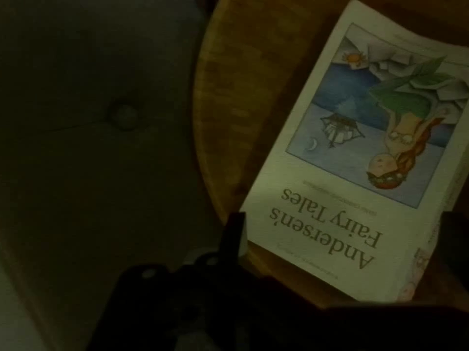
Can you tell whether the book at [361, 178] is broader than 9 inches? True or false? False
